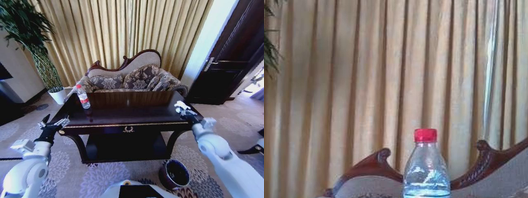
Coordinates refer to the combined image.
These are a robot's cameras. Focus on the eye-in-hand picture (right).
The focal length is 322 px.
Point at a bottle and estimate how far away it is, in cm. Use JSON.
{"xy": [426, 186], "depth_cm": 42.9}
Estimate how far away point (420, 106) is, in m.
2.370
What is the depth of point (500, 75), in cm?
234.4
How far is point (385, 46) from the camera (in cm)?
241.1
